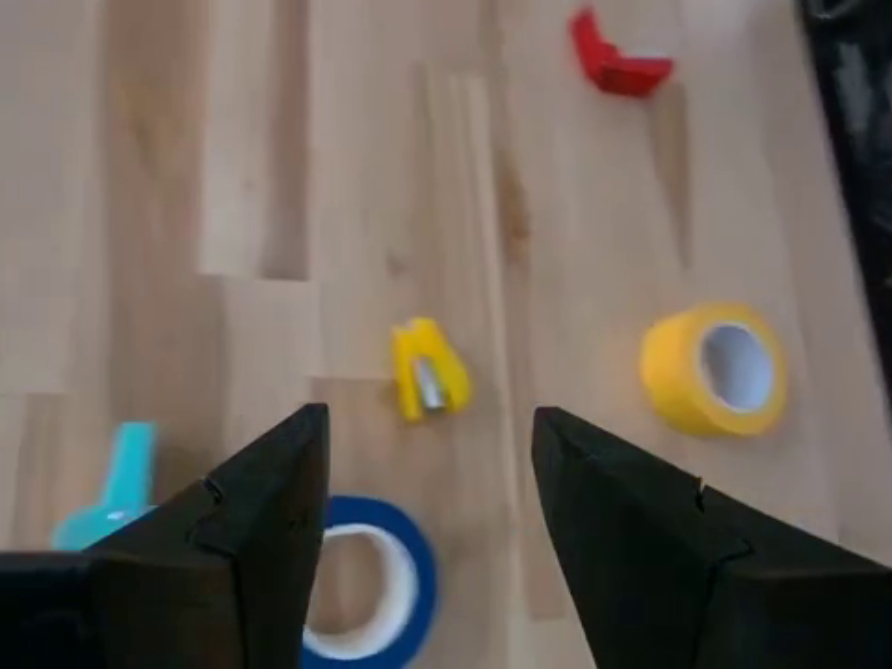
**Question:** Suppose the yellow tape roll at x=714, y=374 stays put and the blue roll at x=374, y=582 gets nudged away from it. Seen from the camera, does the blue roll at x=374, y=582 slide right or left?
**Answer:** left

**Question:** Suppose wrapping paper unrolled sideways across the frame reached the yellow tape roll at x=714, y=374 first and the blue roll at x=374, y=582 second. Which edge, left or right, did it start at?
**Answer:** right

